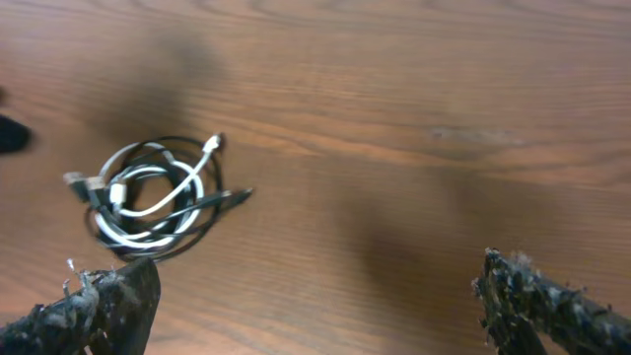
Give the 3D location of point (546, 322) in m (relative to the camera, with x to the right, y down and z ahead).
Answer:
(0.051, 0.032, 0.069)

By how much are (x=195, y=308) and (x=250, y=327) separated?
49mm

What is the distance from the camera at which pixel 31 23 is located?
49.5 cm

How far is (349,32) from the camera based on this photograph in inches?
15.82

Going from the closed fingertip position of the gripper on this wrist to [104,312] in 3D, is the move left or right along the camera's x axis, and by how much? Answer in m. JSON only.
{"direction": "left", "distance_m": 0.047}

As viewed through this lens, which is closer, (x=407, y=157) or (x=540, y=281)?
(x=540, y=281)

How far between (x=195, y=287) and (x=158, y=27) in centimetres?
38.0

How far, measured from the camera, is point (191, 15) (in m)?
0.459

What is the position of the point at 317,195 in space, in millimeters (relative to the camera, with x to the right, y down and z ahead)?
(5, 18, 292)

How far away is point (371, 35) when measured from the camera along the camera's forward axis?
0.394m

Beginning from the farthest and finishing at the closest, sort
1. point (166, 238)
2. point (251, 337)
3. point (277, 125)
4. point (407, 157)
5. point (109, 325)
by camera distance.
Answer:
point (277, 125) → point (407, 157) → point (166, 238) → point (251, 337) → point (109, 325)

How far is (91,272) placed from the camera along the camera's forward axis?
276 millimetres

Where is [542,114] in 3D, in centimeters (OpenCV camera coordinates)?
(22.5, -6.0, 30.9)

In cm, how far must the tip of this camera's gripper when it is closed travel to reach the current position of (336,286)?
16.5

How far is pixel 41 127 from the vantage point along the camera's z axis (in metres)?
0.377

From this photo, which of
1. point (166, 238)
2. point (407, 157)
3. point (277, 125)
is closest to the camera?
point (166, 238)

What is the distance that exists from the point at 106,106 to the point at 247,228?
0.820 ft

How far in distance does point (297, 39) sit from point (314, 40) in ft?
0.072

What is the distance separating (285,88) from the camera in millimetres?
364

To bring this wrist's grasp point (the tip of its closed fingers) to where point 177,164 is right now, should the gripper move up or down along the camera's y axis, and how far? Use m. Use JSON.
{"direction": "up", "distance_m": 0.046}

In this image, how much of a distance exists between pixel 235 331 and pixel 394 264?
0.134 m

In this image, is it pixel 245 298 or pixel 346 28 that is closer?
pixel 245 298

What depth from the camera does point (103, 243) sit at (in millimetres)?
284

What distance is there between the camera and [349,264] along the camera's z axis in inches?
10.16

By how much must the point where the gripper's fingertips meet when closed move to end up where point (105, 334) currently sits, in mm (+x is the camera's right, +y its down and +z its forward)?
(-47, 1, -23)

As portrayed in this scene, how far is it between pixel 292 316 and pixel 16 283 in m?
0.251

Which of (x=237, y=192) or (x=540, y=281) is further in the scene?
(x=237, y=192)
